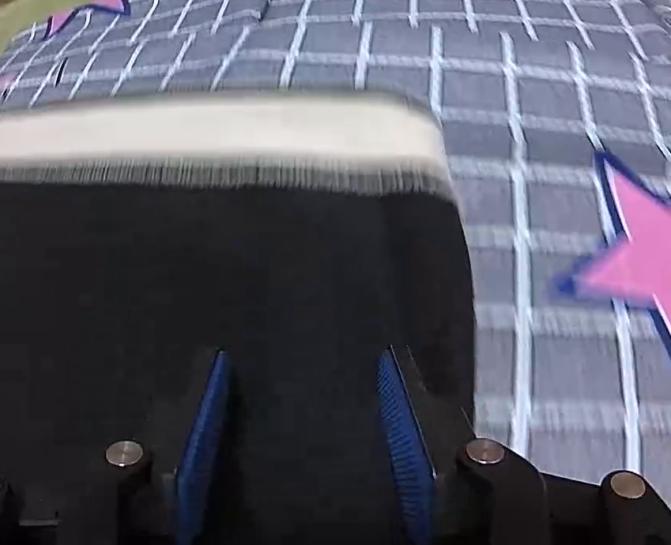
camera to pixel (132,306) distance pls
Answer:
14.7 centimetres
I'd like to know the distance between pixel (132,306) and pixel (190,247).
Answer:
2.7 centimetres
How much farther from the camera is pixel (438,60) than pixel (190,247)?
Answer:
10.6 centimetres
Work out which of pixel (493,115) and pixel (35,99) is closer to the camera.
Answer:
pixel (493,115)
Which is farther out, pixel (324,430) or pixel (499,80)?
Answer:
pixel (499,80)
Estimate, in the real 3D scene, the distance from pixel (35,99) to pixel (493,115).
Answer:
32.7 centimetres
